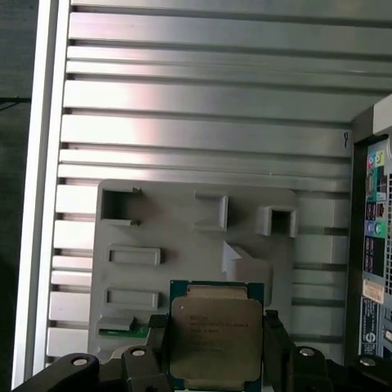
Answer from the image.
Which has the lower depth value, the cpu at (x=214, y=336) or point (x=27, y=124)? The cpu at (x=214, y=336), by the look of it.
Which has the lower depth value, point (x=244, y=44) or point (x=23, y=121)? Point (x=244, y=44), by the look of it.
please estimate depth for the fixture at (x=197, y=246) Roughly 35.3 centimetres.
Tell me how far it is between the fixture at (x=197, y=246) and the cpu at (x=214, y=336). Straight line: 20.4 centimetres.
Distance of point (x=176, y=41) from the lens? Roughly 37.1 centimetres.
What is the distance between the camera and point (x=238, y=41)? Depth: 37.0 centimetres.
